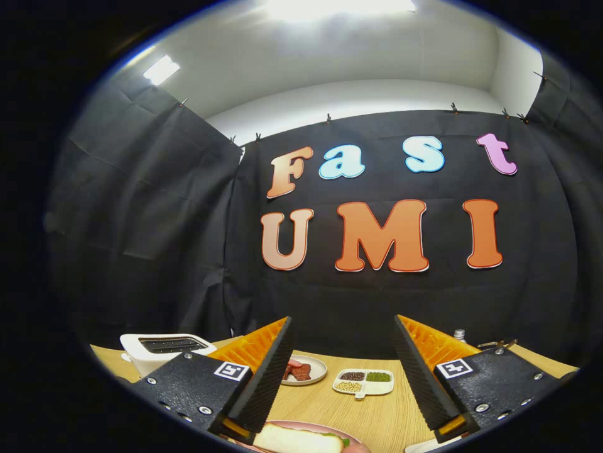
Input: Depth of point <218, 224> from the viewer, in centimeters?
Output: Somewhere near 124.5 cm.
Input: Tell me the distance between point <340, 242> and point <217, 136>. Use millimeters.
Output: About 1298 mm apart.
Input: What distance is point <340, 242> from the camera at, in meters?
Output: About 0.837 m from the camera.
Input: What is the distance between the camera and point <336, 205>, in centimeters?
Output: Close to 90.3 cm.
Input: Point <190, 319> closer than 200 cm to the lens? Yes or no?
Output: Yes
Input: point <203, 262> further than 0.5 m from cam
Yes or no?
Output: Yes
